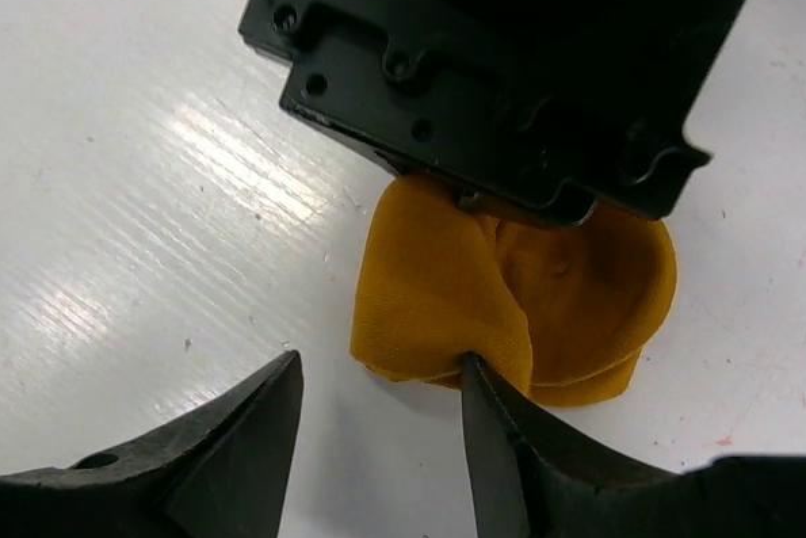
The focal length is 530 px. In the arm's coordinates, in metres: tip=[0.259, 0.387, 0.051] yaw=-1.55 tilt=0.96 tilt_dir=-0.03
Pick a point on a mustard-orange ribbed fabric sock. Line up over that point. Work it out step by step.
Mustard-orange ribbed fabric sock: pixel (560, 308)
Spot straight below the gripper: (379, 368)
Error right in the image ~ 0.059 m
Error up in the image ~ 0.018 m
Image right, in the arm's axes = (cos(yaw), sin(yaw)) = (cos(-1.55), sin(-1.55)) = (0.021, -1.000)
Image up, in the arm's axes = (-sin(yaw), cos(yaw)) = (1.000, 0.021)
Move = error right * image right + error up * image up = 0.059 * (0.021, -1.000) + 0.018 * (1.000, 0.021) = (0.019, -0.059) m
Target = tip + move = (0.259, 0.387) + (0.019, -0.059) = (0.278, 0.328) m
Length of the move = sqrt(0.019**2 + (-0.059)**2) = 0.062 m
Lined up before the move (within 0.02 m)? 0.062 >= 0.02, so no
